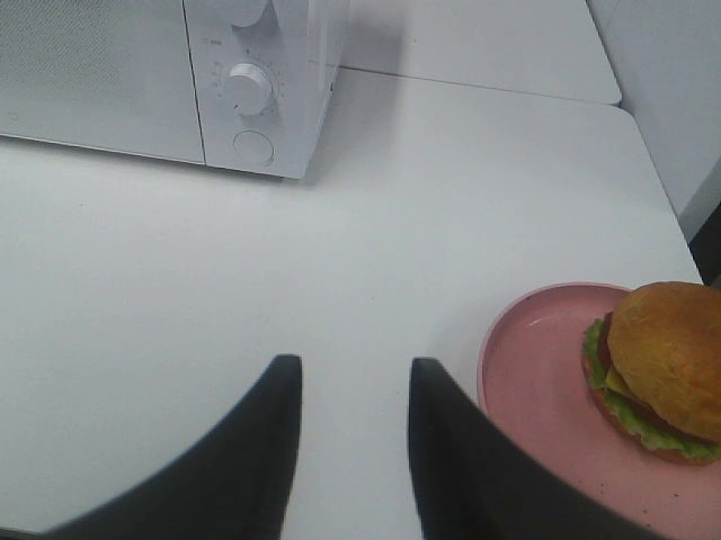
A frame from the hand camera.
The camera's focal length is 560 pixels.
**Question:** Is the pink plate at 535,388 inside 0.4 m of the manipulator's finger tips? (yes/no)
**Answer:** yes

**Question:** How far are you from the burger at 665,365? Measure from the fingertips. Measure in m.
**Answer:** 0.268

